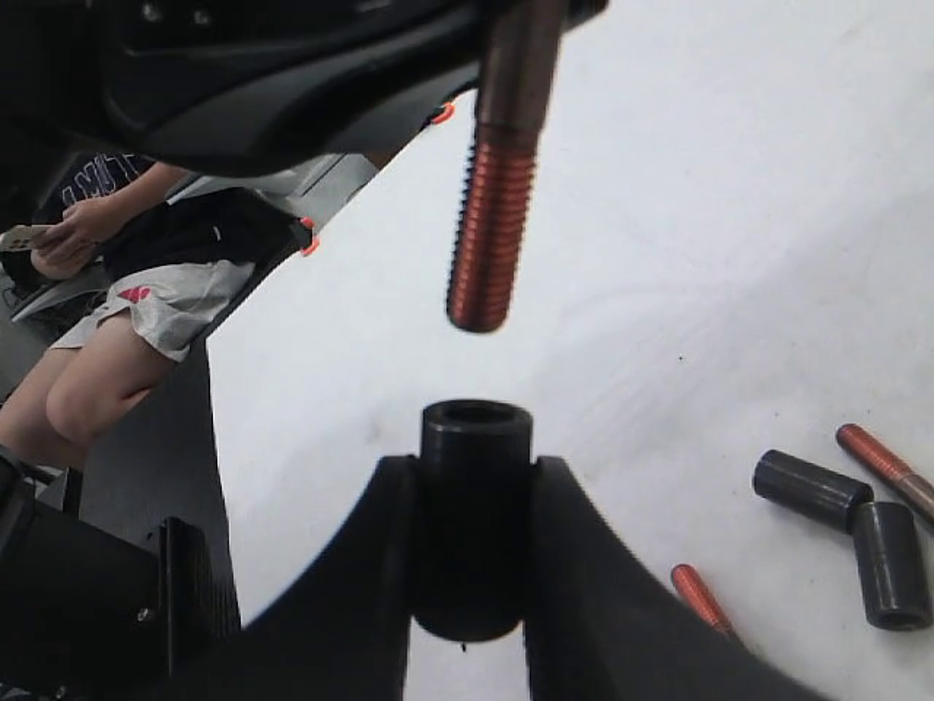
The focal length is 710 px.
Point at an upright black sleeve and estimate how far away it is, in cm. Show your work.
Pixel: (476, 504)
Endpoints: (463, 643), (480, 401)
Size in pixels = √((480 - 463)² + (643 - 401)²) = 243 px
Real size ≈ 3.7 cm
Depth = focal length · real size / size in pixels = 710 · 3.7 / 243 = 10.8 cm
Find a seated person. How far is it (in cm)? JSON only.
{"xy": [132, 278], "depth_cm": 142.7}
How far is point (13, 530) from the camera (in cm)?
39.1
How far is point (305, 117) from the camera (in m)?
0.123
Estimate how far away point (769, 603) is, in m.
0.238
